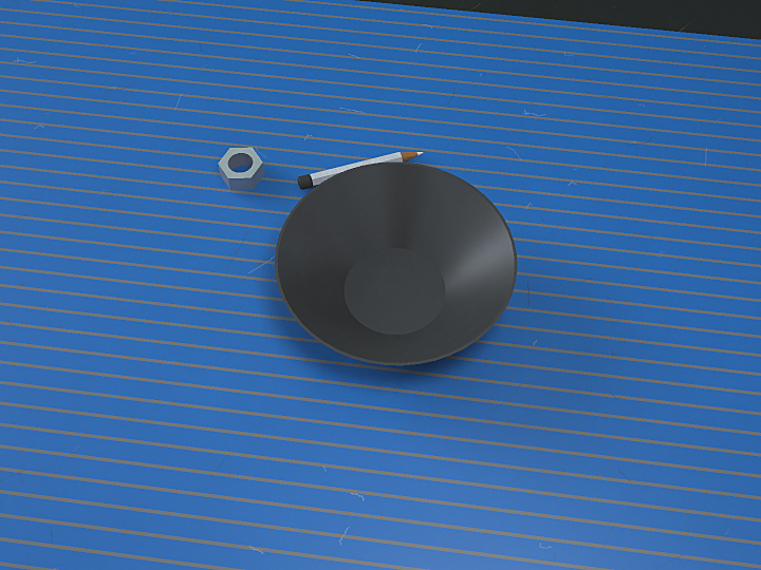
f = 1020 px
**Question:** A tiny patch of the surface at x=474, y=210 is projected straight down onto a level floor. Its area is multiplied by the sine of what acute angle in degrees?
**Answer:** 45°

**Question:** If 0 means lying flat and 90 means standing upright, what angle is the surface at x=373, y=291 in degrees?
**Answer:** 0°

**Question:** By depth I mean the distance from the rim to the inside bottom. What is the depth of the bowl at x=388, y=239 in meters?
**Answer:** 0.037 m

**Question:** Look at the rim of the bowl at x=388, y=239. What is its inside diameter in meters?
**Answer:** 0.139 m

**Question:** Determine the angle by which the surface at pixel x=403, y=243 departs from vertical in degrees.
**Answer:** 48°

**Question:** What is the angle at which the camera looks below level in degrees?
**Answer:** 59°

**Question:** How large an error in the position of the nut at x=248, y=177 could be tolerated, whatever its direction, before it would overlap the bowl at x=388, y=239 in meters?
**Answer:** 0.062 m

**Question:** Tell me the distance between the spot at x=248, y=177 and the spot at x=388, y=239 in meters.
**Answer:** 0.102 m

